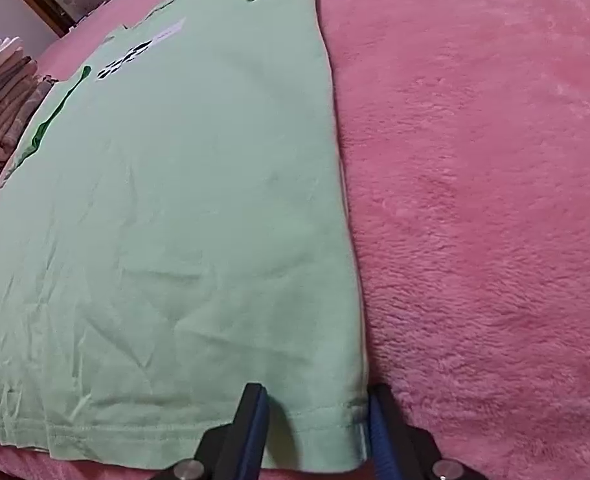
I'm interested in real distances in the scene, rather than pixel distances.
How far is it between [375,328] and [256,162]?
92mm

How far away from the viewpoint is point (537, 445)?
0.266 feet

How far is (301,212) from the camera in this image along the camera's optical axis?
143mm

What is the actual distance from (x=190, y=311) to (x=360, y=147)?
92mm

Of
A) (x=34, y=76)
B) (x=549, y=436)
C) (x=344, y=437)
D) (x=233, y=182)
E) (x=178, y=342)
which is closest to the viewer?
(x=549, y=436)

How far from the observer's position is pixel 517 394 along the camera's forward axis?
0.288ft

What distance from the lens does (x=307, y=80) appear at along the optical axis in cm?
18.8

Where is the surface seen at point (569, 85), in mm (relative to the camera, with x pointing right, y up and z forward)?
(100, 61, 113)

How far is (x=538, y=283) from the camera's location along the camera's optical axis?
0.095 meters

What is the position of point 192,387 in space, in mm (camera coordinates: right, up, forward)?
(-39, -54, 138)

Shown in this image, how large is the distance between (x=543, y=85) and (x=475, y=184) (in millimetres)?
54

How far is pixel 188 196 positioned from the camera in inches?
7.12

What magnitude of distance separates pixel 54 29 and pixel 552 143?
3.078 meters

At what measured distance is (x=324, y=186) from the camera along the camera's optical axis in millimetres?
143

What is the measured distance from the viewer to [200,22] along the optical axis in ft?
1.113

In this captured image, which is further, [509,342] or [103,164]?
[103,164]

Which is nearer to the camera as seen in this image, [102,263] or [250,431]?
[250,431]

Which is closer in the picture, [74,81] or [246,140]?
[246,140]

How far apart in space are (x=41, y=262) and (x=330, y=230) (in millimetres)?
216

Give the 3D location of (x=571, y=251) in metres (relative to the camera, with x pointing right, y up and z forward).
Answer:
(0.078, -0.001, 0.093)

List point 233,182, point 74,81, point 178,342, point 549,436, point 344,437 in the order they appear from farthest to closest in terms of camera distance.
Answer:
point 74,81 → point 233,182 → point 178,342 → point 344,437 → point 549,436

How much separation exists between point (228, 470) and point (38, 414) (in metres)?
0.189

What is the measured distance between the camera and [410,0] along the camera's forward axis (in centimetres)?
19.3
